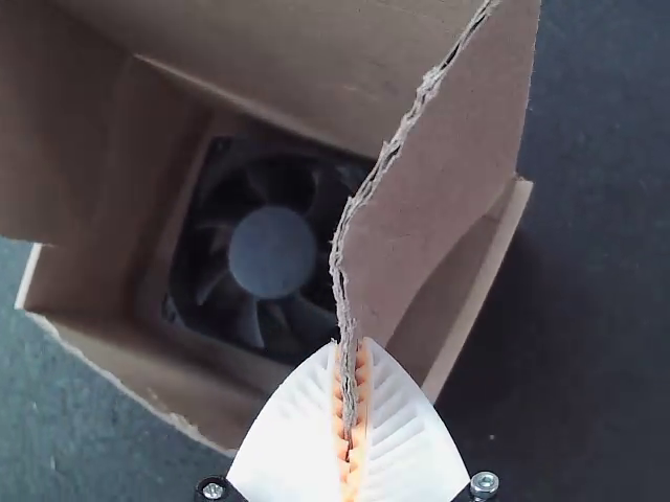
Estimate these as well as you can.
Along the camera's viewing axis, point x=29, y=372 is 32.9cm out.
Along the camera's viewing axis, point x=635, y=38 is 25.1cm out.
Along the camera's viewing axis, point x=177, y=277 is 26.2cm out.
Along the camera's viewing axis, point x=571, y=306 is 25.0cm out.
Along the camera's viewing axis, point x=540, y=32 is 26.6cm out.
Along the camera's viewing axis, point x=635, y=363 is 23.7cm out.
